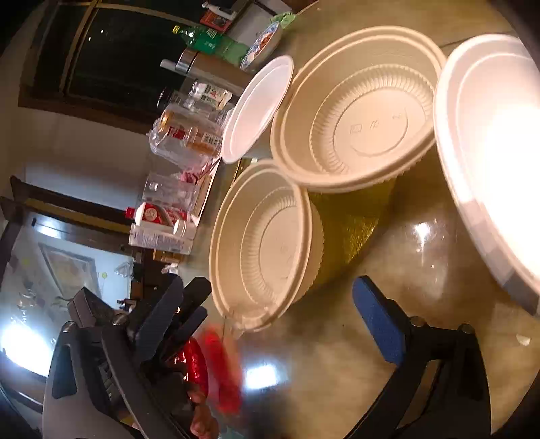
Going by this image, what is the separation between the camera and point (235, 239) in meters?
0.231

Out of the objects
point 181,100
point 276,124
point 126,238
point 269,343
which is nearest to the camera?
point 276,124

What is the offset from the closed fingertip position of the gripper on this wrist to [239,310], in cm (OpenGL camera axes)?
(-2.5, -4.3, -4.1)

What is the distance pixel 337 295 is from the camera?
0.171 metres

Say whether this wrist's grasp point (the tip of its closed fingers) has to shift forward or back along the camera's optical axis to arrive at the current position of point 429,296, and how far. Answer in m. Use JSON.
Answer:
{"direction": "back", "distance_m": 0.025}

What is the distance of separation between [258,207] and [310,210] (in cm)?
10.4

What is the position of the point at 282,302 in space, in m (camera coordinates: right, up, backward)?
(0.010, -0.050, -0.121)

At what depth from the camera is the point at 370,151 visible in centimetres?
13.9

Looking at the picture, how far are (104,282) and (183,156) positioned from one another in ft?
4.371

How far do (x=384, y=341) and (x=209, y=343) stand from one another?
0.384m

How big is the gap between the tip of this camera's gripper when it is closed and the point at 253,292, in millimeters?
81

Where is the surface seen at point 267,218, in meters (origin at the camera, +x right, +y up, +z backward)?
(0.000, 0.002, -0.223)

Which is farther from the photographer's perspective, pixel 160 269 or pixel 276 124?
pixel 160 269

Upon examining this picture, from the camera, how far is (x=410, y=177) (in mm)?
135

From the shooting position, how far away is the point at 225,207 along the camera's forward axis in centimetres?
22.5

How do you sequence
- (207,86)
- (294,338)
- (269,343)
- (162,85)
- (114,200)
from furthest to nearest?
(114,200) → (162,85) → (207,86) → (269,343) → (294,338)

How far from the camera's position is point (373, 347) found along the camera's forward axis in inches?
4.99

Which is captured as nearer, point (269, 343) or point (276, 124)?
point (276, 124)

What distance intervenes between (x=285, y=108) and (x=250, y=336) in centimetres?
27.9

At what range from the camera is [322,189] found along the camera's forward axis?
4.49 inches

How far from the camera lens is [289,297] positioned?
12.1 centimetres

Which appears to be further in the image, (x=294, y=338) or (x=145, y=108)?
(x=145, y=108)

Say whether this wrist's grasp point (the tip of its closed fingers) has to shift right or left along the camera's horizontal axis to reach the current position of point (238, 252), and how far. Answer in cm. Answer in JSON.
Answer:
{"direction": "left", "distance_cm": 3.4}

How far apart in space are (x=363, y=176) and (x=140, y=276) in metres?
1.557

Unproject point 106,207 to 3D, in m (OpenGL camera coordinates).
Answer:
(-1.373, 0.113, -1.392)

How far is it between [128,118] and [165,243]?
1378 mm

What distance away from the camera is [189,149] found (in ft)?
1.462
